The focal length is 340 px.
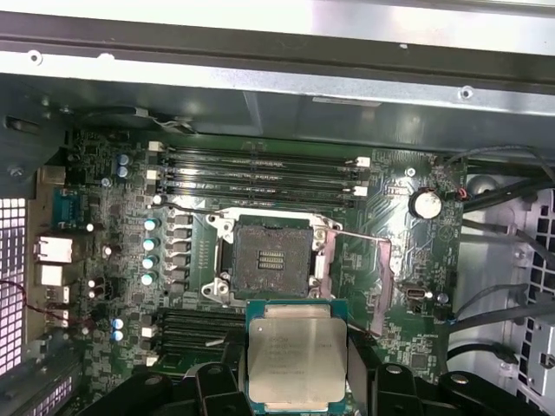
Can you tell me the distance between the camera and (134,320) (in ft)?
0.88

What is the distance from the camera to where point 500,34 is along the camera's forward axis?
27.6cm

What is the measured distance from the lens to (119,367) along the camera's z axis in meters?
0.27

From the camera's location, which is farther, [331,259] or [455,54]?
[331,259]

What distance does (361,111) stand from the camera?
166mm

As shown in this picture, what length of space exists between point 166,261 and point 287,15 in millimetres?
217

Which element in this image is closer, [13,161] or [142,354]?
[13,161]

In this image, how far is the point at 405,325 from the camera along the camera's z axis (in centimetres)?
26.8

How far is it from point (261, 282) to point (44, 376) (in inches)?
6.52

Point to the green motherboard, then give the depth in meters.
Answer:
(114, 217), 0.263 meters

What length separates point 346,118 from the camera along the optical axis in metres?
0.18

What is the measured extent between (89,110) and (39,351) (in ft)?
0.57

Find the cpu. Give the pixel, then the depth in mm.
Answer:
(295, 359), 145 mm

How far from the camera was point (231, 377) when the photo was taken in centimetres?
10.2

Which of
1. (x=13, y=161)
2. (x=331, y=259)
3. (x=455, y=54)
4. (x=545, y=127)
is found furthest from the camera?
(x=331, y=259)

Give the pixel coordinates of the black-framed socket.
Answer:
(270, 256)

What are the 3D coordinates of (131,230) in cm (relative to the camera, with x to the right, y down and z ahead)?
(-11.3, 1.4, 26.4)

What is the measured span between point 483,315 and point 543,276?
0.08m

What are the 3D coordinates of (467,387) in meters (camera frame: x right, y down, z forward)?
(0.055, 0.051, 0.098)

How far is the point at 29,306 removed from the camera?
0.23 m
